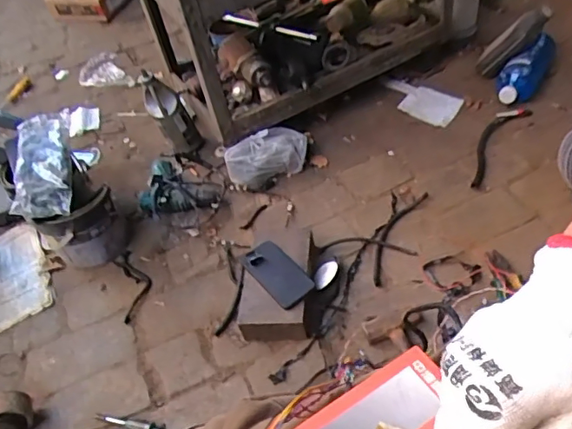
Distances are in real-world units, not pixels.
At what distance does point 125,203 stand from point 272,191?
335mm

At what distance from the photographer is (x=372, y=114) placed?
1329 mm

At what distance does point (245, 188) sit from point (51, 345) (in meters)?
0.485

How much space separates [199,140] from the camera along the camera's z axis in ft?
4.197

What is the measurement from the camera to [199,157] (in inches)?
49.66

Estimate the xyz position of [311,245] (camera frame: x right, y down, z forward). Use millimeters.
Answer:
(49, 60, 1034)

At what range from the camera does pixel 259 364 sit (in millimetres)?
920

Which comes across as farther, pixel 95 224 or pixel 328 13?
pixel 328 13

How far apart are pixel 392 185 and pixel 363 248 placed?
199mm

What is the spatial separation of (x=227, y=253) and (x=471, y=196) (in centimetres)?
52.9

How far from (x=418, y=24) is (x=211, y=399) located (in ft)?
3.471

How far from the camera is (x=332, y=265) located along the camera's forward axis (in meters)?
1.012

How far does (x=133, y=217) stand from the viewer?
3.880 feet

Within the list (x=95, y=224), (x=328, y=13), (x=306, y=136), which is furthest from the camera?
(x=328, y=13)

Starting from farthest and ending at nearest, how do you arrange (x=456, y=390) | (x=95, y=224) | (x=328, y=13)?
1. (x=328, y=13)
2. (x=95, y=224)
3. (x=456, y=390)

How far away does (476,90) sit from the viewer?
136.6 centimetres

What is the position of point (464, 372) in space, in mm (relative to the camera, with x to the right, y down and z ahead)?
(86, 76, 255)

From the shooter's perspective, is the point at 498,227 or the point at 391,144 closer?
the point at 498,227

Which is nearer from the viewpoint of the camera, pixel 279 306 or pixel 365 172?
pixel 279 306

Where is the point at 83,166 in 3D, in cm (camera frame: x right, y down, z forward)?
(-48.1, -11.5, 128.6)

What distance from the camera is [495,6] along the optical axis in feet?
5.500

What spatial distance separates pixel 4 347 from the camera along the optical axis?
0.995 metres

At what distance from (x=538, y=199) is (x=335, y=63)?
55.8 centimetres
